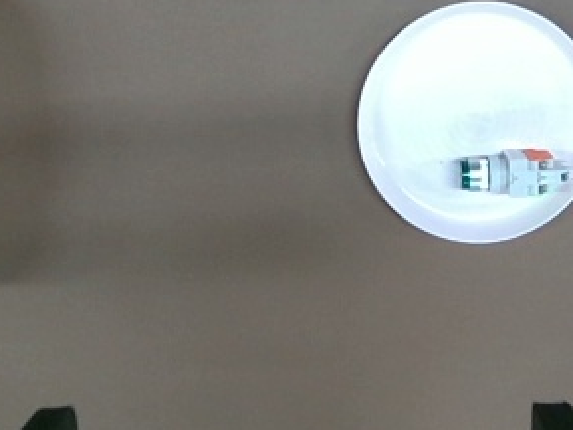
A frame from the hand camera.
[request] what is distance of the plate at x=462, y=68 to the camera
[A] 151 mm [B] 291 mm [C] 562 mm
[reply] C
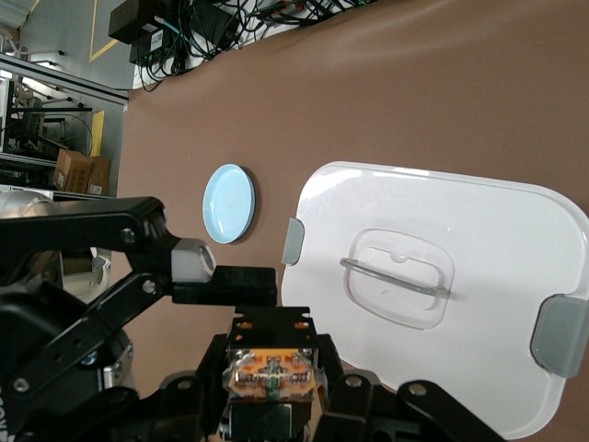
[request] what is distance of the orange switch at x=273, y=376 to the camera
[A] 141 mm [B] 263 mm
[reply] A
